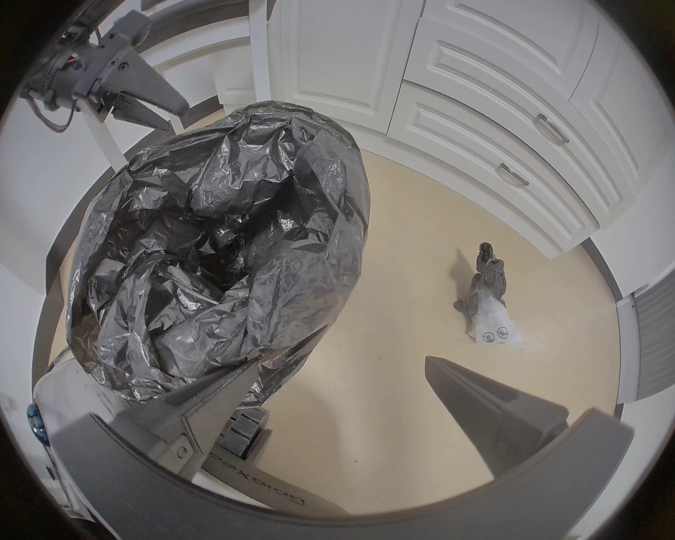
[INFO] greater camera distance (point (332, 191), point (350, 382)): point (350, 382)
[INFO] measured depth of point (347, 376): 27.9cm
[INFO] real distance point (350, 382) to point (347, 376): 1.1cm
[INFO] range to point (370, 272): 36.9cm
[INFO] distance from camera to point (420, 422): 24.9cm
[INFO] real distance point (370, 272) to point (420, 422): 30.2cm
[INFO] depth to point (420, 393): 27.3cm
